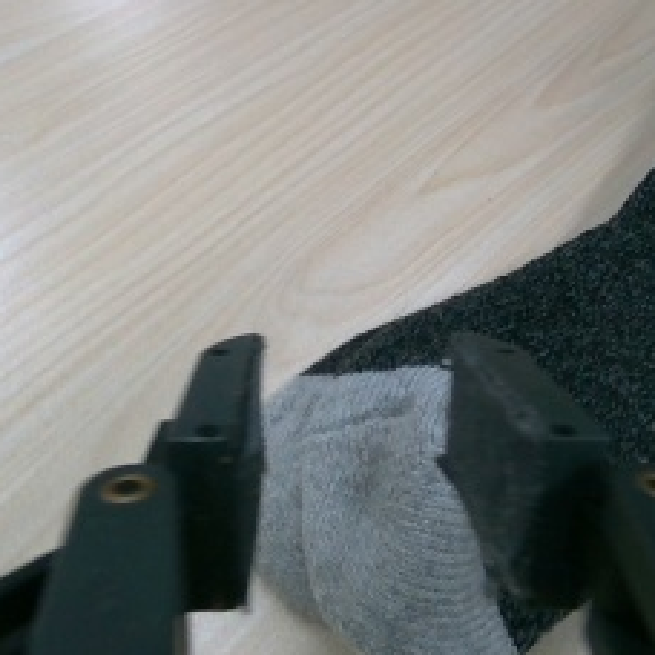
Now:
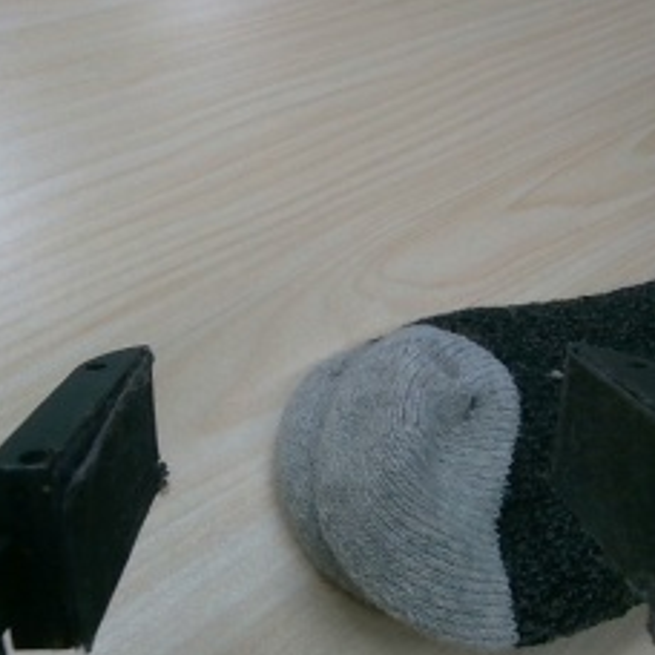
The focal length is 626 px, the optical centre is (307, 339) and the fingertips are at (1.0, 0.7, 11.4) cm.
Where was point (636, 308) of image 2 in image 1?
[551, 281]
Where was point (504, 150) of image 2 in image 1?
[407, 133]
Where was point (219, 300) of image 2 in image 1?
[155, 345]
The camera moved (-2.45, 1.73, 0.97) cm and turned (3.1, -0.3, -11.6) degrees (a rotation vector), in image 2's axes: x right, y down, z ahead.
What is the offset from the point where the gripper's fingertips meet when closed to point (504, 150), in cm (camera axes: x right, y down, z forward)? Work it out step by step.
Same point in image 1: (407, 133)
Lens distortion: small
Without the rotation = (407, 133) rotated by (-3.1, 0.3, 11.6) degrees = (444, 194)
Shift in x = 444 - 504 = -60 px
Pixels from centre = 444 - 307 = 137 px
Depth = (focal length × move right - pixels from centre × move ahead) / shift = (626 × (-2.45) - 137 × 0.97) / (-60) = (-1533.7 - 132.89) / (-60) = -1666.59 / (-60) = 27.8 cm
Right of the camera = (x - centre x) × depth / focal length = (504 - 307) × 27.8 / 626 = 8.7 cm
Down from the camera = (y - centre y) × depth / focal length = (150 - 339) × 27.8 / 626 = -8.4 cm
Offset = (right, down, depth) - fingertips = (8.7, -8.4, 27.8) - (1.0, 0.7, 11.4) = (7.7, -9.1, 16.4) cm
Would the fingertips close on that exact spot? no
